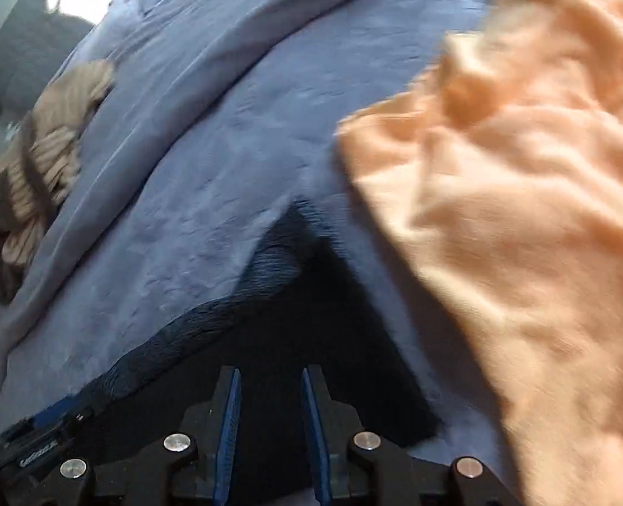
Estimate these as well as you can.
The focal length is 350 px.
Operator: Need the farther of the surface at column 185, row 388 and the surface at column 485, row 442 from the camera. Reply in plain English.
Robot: Of the surface at column 185, row 388 and the surface at column 485, row 442, the one farther from the camera is the surface at column 185, row 388.
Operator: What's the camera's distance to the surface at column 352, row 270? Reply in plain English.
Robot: The surface at column 352, row 270 is at a depth of 20.0 cm.
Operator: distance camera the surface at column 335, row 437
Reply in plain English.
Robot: From the lens, the surface at column 335, row 437 is about 7.7 cm away.
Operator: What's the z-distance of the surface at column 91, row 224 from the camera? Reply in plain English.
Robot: The scene depth at the surface at column 91, row 224 is 35.8 cm.
